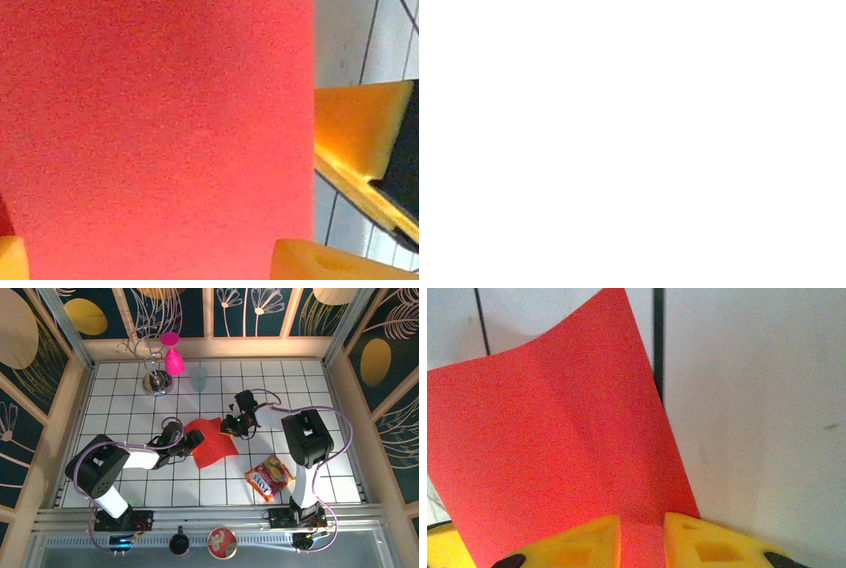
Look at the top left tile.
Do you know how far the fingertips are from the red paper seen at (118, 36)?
0.052m
